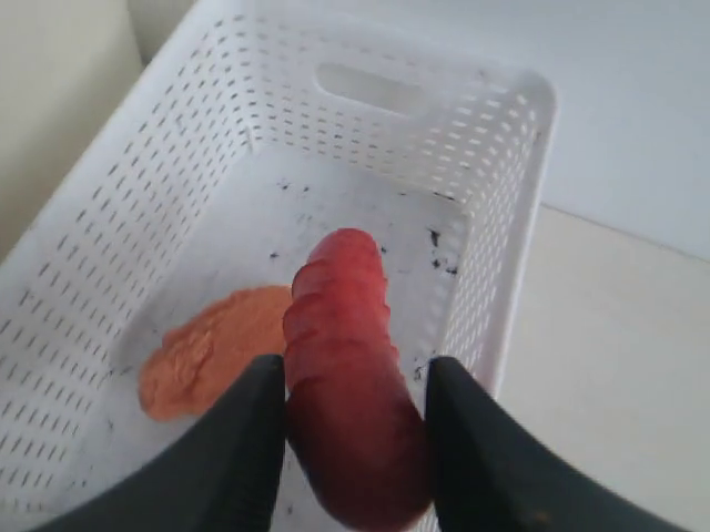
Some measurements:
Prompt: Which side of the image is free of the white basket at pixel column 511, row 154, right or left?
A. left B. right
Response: A

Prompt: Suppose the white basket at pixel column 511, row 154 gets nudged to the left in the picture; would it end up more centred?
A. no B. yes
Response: B

